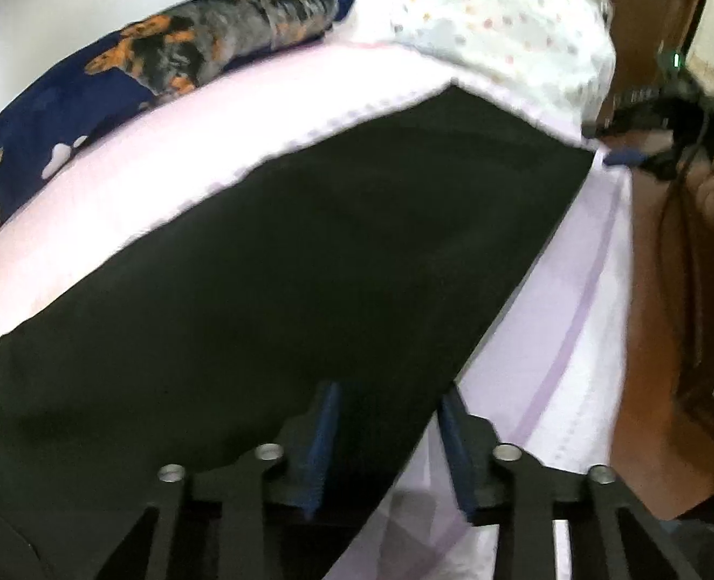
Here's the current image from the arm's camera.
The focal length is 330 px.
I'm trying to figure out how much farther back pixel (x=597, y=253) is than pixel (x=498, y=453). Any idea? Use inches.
Approximately 5.1 inches.

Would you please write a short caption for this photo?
A black piece of fabric lies spread across a pale pink and lilac bedsheet.

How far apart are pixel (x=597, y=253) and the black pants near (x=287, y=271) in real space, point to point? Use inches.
Approximately 8.6 inches.

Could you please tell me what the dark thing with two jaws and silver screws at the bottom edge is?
A gripper

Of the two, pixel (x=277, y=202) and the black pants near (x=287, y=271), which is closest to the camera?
The black pants near (x=287, y=271).

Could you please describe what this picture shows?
A gripper's jaws reach over black fabric on a bed, with a navy dog-print item and a white patterned item behind it and another dark gripper-like device at the right.

